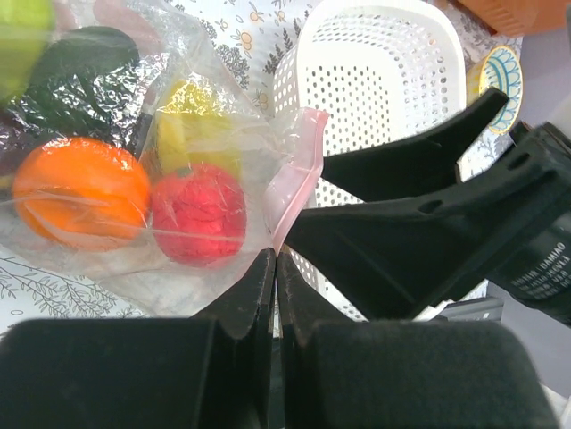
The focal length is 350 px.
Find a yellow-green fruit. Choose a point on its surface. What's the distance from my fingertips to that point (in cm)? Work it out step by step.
Where the fingertips would meet: pixel (275, 260), depth ~ 14.9 cm
Yellow-green fruit: pixel (193, 122), depth ~ 25.7 cm
Ahead = object depth - fingertip depth = 25.7 - 14.9 = 10.8 cm
Right of the fingertips ~ -6.2 cm
Down from the fingertips ~ -8.8 cm
Straight-line distance = sqrt(ahead**2 + right**2 + down**2) = sqrt(10.8**2 + (-6.2)**2 + (-8.8)**2) = 15.2 cm
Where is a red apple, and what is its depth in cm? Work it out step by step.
Location: (197, 201)
Edge pixels: (198, 164), (198, 265)
Apparent size = 265 - 164 = 101 px
Physical size ~ 7.0 cm
Distance = focal length * physical size / apparent size = 350 * 7.0 / 101 = 24.3 cm
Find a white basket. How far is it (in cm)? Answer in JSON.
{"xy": [376, 63], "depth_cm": 43.7}
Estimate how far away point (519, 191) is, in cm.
12.1
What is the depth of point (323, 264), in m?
0.177
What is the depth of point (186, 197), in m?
0.234
